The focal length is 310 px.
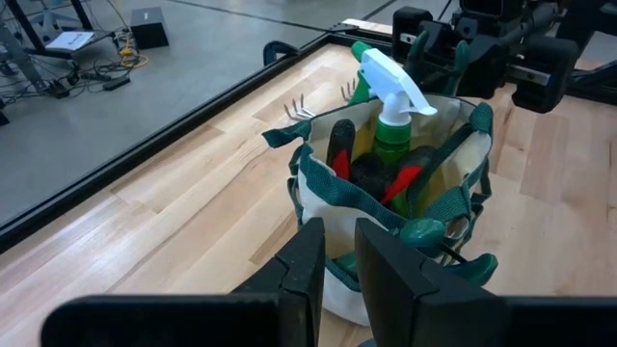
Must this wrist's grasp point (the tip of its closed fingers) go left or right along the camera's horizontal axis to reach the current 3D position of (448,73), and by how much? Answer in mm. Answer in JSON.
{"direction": "right", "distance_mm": 115}

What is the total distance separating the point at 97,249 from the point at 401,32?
0.412 meters

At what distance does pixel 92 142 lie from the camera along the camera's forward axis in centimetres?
190.5

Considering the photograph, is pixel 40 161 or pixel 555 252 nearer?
pixel 555 252

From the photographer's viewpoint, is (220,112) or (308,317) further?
(220,112)

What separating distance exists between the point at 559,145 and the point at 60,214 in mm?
657

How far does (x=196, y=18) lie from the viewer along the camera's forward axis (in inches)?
137.04

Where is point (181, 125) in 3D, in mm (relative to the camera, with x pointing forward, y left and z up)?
(470, 195, 76)

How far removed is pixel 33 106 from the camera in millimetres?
2238

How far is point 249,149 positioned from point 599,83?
57.6 cm

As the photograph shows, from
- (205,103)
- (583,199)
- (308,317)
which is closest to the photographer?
(308,317)

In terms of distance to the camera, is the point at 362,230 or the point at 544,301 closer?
the point at 544,301

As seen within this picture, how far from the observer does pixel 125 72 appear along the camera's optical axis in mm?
2574

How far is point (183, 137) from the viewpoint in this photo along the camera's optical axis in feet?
1.540

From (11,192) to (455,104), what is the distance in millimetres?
2176

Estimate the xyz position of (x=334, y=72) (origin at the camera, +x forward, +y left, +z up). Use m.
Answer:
(0.611, -0.045, 0.203)

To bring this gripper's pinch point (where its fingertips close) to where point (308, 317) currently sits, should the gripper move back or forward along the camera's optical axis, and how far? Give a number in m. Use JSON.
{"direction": "back", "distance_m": 0.049}

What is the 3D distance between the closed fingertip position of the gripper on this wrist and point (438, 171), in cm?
13.5

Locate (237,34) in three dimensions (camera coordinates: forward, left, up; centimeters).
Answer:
(312.2, 73.9, 142.7)

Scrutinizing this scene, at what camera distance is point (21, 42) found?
8.700 feet

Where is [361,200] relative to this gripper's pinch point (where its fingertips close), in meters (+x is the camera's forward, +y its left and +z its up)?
(0.070, -0.018, 0.005)

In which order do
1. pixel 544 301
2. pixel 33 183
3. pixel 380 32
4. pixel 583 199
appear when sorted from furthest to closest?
pixel 33 183, pixel 380 32, pixel 583 199, pixel 544 301

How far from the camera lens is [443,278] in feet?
0.212

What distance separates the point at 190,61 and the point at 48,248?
2.716 metres

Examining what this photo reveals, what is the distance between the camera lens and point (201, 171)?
41.5 centimetres

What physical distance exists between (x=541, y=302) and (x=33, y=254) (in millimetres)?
438

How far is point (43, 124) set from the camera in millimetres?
2068
